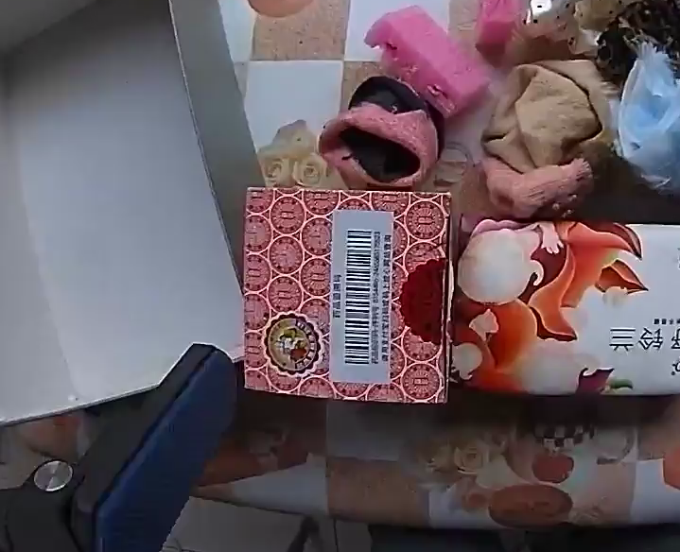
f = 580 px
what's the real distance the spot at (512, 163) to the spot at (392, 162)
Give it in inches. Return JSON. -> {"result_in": 2.8}
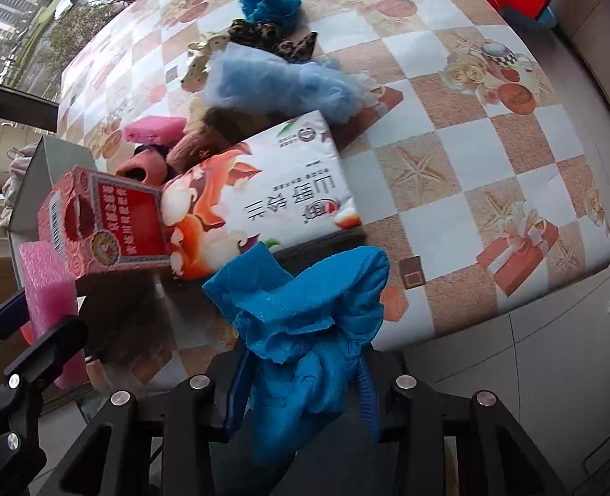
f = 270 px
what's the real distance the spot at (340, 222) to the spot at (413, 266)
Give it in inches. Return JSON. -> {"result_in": 3.5}
